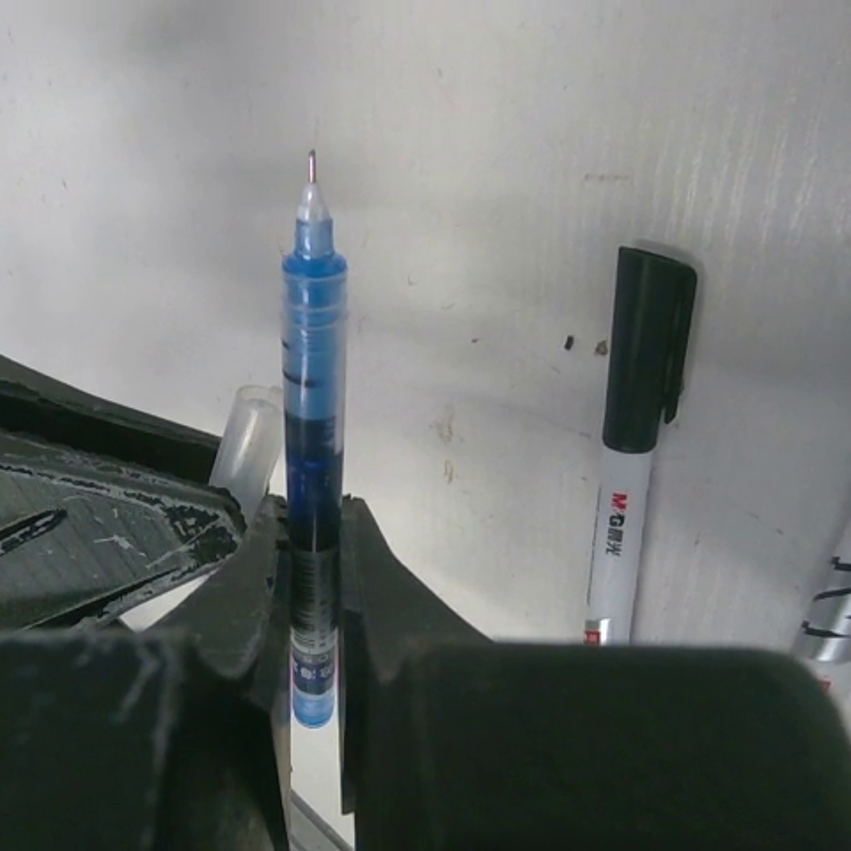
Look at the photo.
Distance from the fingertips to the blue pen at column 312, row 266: 70 mm.
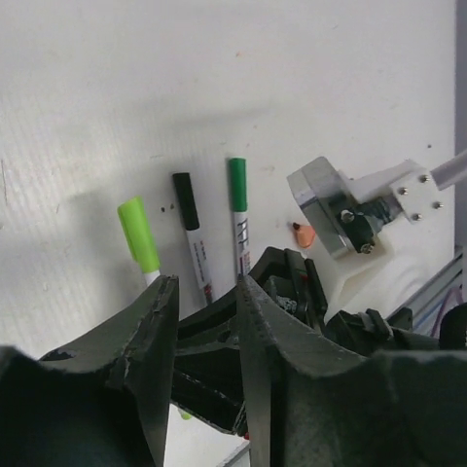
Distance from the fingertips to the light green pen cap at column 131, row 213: 69 mm.
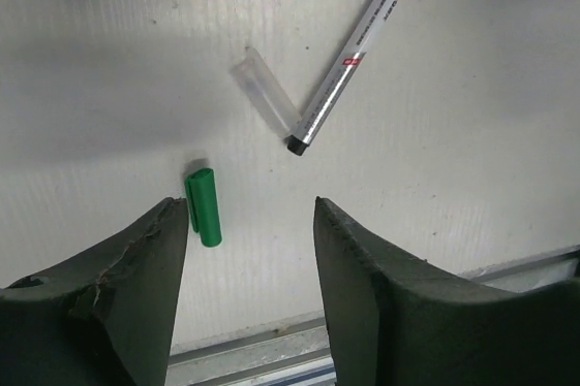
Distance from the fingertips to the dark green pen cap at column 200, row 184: 51 mm.
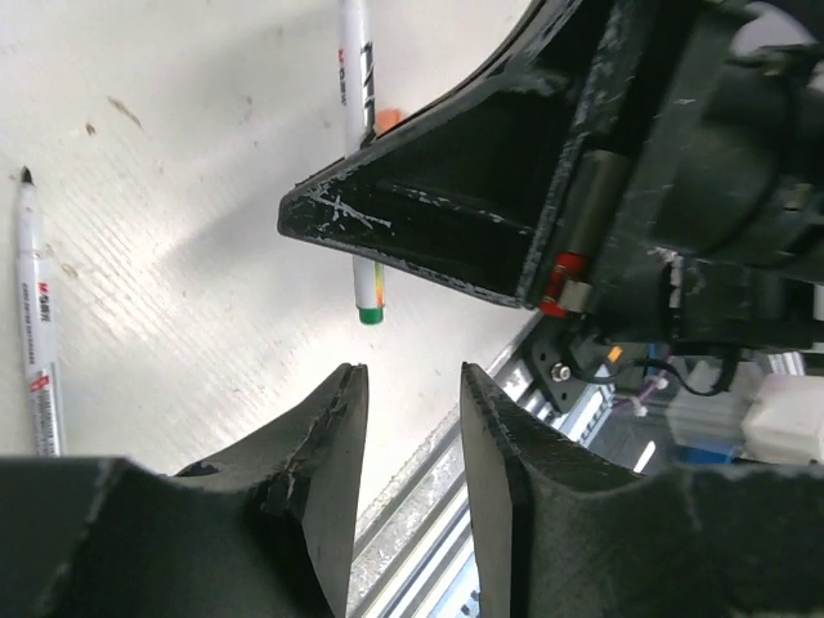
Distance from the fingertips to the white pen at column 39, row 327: 150 mm.
